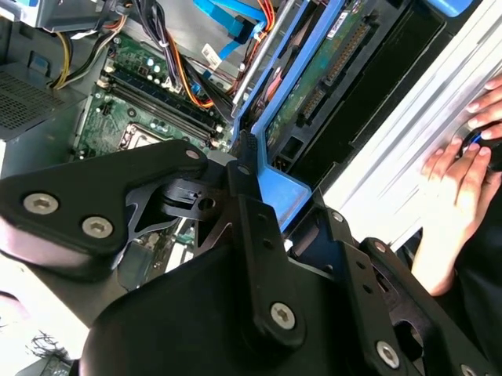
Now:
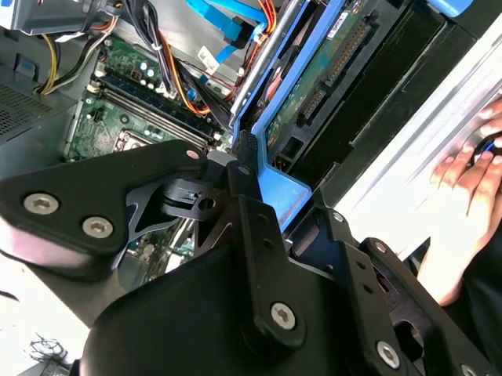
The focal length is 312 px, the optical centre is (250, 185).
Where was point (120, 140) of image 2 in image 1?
[127, 133]
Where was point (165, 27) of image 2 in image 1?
[171, 25]
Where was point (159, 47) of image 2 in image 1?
[166, 44]
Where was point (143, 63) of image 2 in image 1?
[150, 59]
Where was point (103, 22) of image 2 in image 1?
[113, 21]
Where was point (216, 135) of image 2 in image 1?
[219, 127]
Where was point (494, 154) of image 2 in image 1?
[481, 146]
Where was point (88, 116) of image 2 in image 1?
[97, 109]
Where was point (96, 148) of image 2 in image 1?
[105, 140]
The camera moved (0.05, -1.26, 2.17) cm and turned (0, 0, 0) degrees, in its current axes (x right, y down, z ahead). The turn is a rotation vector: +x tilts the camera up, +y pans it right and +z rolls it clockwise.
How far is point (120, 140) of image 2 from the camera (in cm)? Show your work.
Same point in image 1: (127, 133)
Lens distortion: small
Without the rotation = (127, 133) rotated by (0, 0, 0) degrees = (127, 133)
Parallax in x = 127 − 120 = 7 px, too small to triangulate
Depth by eye ≈ 38.3 cm
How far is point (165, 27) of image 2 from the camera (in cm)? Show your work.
Same point in image 1: (171, 25)
Lens distortion: small
Without the rotation = (171, 25) rotated by (0, 0, 0) degrees = (171, 25)
Parallax in x = 171 − 165 = 6 px, too small to triangulate
Depth by eye ≈ 33.9 cm
